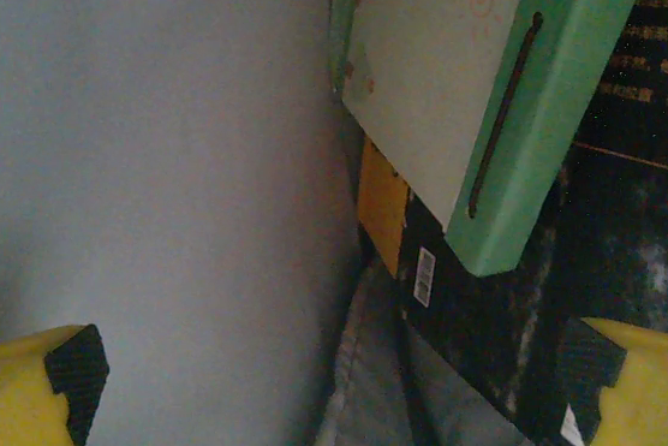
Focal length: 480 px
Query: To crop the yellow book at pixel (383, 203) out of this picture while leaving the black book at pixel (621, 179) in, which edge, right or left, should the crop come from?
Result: Left
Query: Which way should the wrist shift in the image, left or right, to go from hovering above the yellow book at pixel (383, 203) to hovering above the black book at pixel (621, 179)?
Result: Right
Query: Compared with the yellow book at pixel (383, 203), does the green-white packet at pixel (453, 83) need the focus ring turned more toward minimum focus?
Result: Yes
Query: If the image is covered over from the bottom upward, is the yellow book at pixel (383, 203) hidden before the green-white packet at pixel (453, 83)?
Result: Yes
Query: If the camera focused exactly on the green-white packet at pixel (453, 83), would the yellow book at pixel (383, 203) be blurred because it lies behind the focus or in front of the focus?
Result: Behind the focus
